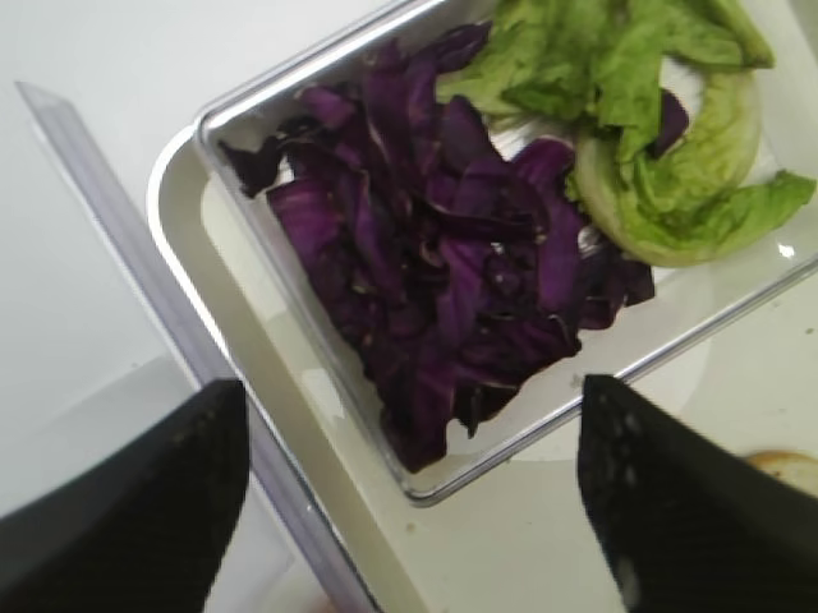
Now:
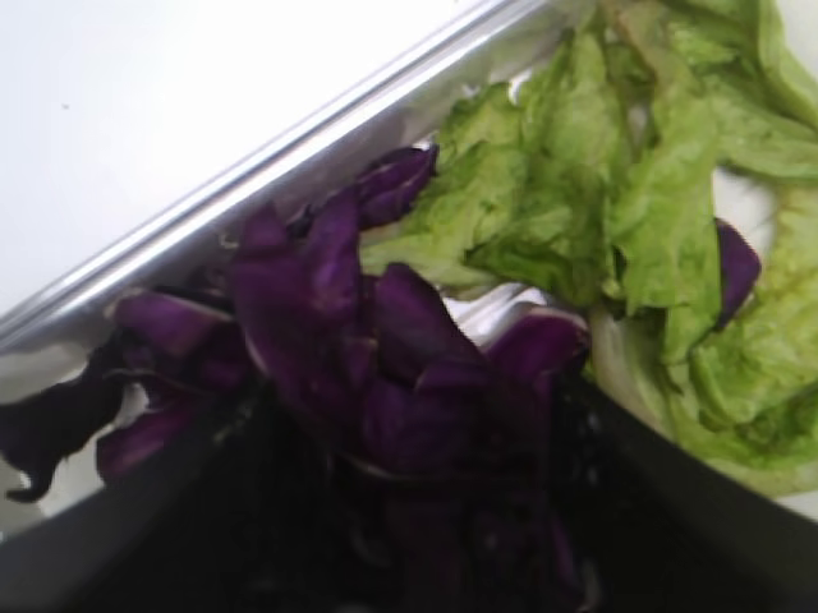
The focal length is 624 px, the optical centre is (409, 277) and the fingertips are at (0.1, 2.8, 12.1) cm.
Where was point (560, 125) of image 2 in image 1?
[570, 9]
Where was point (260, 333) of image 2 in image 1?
[378, 122]
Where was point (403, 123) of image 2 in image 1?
[470, 5]
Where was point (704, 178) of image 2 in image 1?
[655, 51]
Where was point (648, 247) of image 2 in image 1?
[616, 86]
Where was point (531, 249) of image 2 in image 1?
[544, 85]
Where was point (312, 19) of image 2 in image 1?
out of view
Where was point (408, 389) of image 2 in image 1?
[458, 178]
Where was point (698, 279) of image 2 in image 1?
[645, 114]
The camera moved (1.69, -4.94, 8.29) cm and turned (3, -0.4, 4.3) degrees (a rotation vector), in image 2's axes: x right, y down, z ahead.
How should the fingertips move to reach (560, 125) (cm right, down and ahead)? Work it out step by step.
Match in image 1: (570, 9)
Lens distortion: small
Without the rotation = (570, 9) rotated by (-3, 0.4, -4.3) degrees = (552, 35)
Parallax in y = 35 − 125 = -90 px
Pixels from centre = 35 − 277 = -242 px
Depth = (focal length × move down − pixels from centre × move ahead) ÷ parallax = (624 × (-4.94) − (-242) × 8.29) ÷ (-90) = (-3082.56 − (-2006.18)) ÷ (-90) = -1076.38 ÷ (-90) = 12.0 cm
Right of the camera = (x − centre x) × depth ÷ focal length = (560 − 409) × 12.0 ÷ 624 = 2.9 cm
Down from the camera = (y − centre y) × depth ÷ focal length = (125 − 277) × 12.0 ÷ 624 = -2.9 cm
Offset = (right, down, depth) − fingertips = (2.9, -2.9, 12.0) − (0.1, 2.8, 12.1) = (2.8, -5.7, -0.1) cm
Is that point where the fingertips would close? no
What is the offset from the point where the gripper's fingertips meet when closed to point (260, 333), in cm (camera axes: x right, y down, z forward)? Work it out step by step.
Match in image 1: (378, 122)
Lens distortion: small
Without the rotation = (378, 122) rotated by (-3, 0.4, -4.3) degrees = (373, 159)
Parallax in y = 159 − 333 = -174 px
Pixels from centre = 159 − 277 = -118 px
Depth = (focal length × move down − pixels from centre × move ahead) ÷ parallax = (624 × (-4.94) − (-118) × 8.29) ÷ (-174) = (-3082.56 − (-978.22)) ÷ (-174) = -2104.34 ÷ (-174) = 12.1 cm
Right of the camera = (x − centre x) × depth ÷ focal length = (260 − 409) × 12.1 ÷ 624 = -2.9 cm
Down from the camera = (y − centre y) × depth ÷ focal length = (333 − 277) × 12.1 ÷ 624 = 1.1 cm
Offset = (right, down, depth) − fingertips = (-2.9, 1.1, 12.1) − (0.1, 2.8, 12.1) = (-3.0, -1.7, 0.0) cm
Is that point where the fingertips would close? maybe
